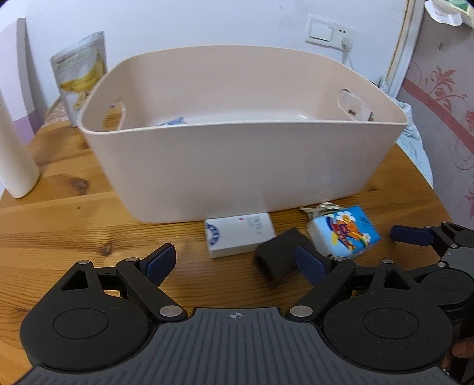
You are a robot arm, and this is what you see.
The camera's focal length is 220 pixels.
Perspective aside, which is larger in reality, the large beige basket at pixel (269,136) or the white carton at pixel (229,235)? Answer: The large beige basket
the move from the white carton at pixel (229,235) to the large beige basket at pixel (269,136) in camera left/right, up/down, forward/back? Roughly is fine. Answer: Right: 25 mm / up: 70 mm / back: 60 mm
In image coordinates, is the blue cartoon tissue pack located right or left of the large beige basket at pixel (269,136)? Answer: Right
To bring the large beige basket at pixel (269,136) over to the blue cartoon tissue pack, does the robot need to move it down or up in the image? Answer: Down
